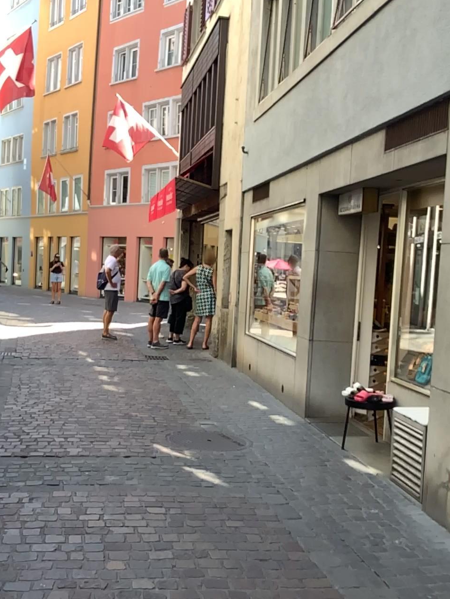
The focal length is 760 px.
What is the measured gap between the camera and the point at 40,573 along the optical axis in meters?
3.36

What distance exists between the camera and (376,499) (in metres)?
4.87

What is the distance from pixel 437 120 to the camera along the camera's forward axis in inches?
195

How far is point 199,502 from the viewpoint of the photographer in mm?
4555

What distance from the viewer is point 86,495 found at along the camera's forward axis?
4.52m

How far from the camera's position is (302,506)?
15.2 ft

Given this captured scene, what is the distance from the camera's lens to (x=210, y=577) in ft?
11.3

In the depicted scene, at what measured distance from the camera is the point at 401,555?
153 inches
